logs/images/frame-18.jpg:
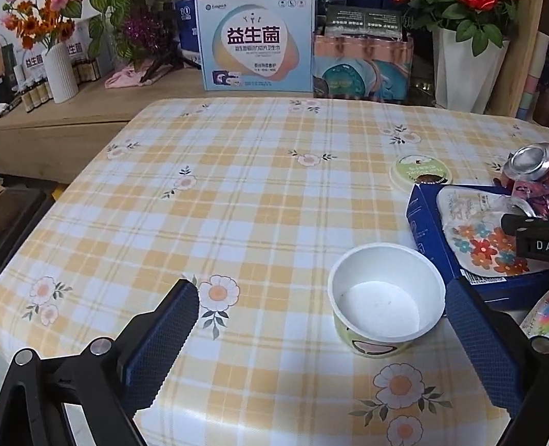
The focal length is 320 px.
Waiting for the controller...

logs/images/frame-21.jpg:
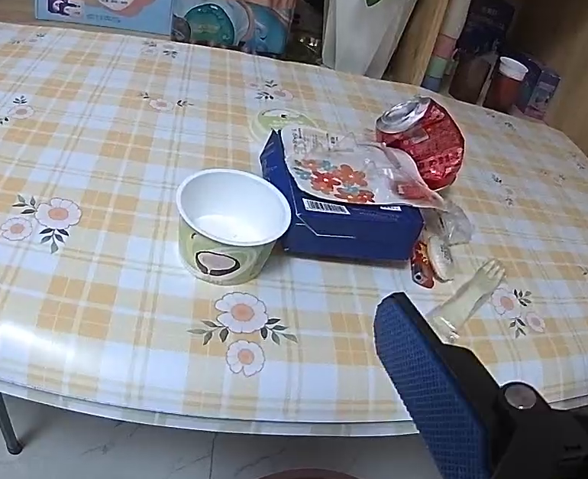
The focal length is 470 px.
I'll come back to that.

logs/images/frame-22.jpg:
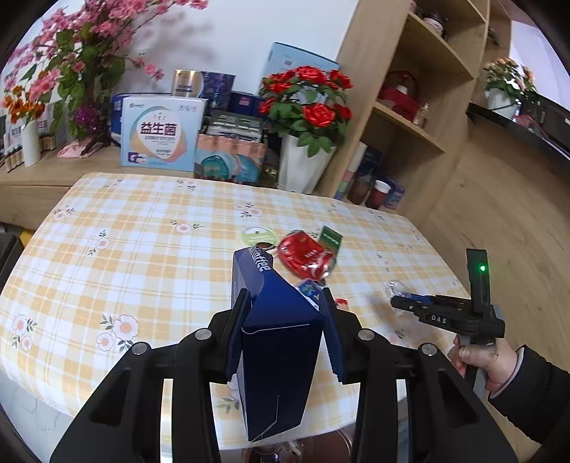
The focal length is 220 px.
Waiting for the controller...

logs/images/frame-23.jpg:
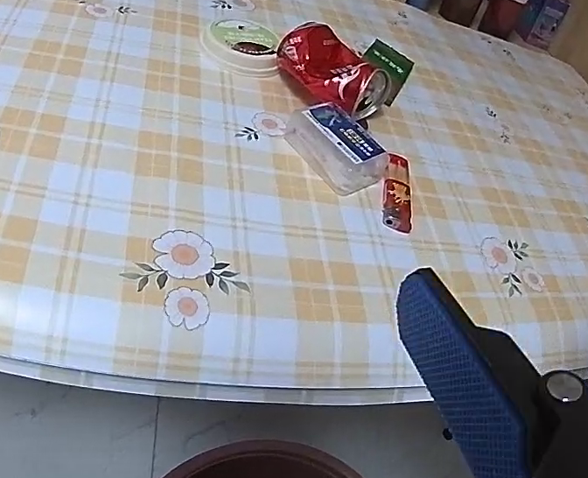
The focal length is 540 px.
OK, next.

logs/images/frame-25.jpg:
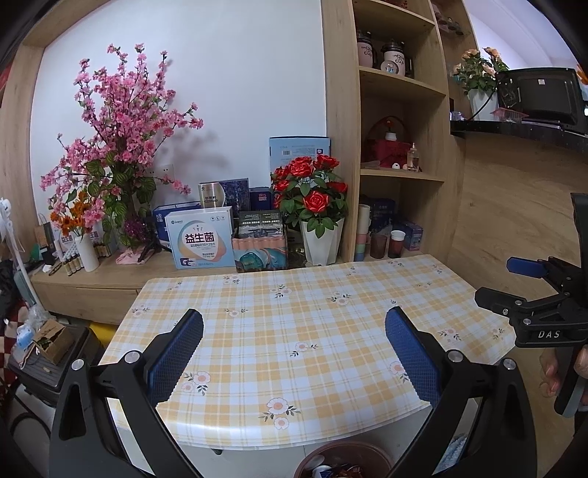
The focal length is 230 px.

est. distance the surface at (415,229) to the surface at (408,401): 81.3cm
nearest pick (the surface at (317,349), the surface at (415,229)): the surface at (317,349)
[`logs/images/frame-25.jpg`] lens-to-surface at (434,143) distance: 77.4cm
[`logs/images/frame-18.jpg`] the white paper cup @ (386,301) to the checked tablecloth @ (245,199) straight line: 20.2cm
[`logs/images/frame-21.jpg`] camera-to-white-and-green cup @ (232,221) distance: 39.0cm
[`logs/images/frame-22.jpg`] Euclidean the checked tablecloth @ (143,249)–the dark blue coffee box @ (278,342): 33.9cm
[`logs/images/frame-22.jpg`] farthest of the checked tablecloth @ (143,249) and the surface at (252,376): the checked tablecloth @ (143,249)
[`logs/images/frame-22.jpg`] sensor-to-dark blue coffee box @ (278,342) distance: 8.8cm
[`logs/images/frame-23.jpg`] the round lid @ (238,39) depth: 49.3cm
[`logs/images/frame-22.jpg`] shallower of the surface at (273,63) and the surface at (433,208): the surface at (273,63)
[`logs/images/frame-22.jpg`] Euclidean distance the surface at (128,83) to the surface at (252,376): 108.1cm
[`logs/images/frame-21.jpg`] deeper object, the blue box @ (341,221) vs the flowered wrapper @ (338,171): the flowered wrapper
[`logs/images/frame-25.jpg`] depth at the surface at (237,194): 91.0cm
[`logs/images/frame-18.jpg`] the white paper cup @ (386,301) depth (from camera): 25.1cm
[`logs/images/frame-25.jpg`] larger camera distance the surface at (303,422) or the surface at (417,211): the surface at (417,211)
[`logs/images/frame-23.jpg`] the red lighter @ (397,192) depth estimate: 43.7cm
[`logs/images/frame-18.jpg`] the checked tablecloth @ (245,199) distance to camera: 37.4cm
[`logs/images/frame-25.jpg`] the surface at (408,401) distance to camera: 32.8cm
